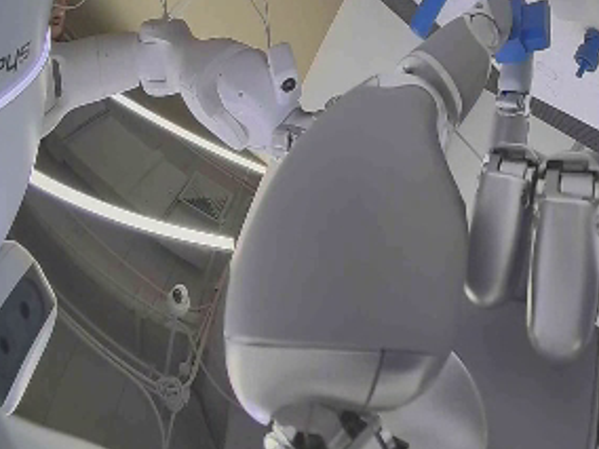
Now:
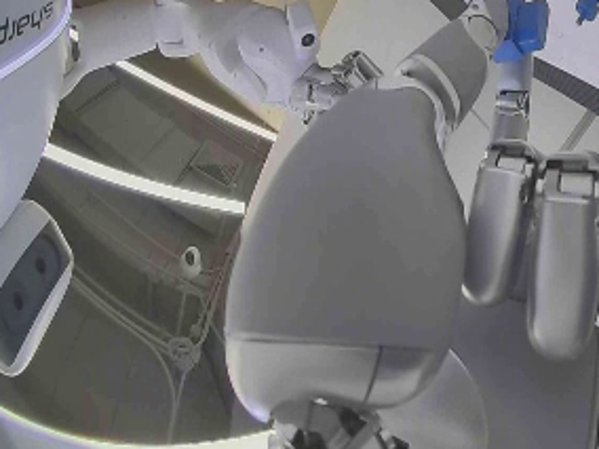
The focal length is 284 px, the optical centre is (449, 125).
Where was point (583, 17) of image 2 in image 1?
[583, 69]
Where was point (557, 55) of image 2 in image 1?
[555, 97]
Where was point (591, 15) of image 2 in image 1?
[592, 66]
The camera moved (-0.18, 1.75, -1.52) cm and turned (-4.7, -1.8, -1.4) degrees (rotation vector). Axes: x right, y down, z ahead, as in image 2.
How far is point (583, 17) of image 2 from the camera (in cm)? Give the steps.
Match in image 1: (583, 69)
Lens distortion: too large to triangulate
Depth ≈ 15.3 cm
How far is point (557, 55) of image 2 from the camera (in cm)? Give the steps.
Match in image 1: (555, 97)
Lens distortion: too large to triangulate
Depth ≈ 31.5 cm
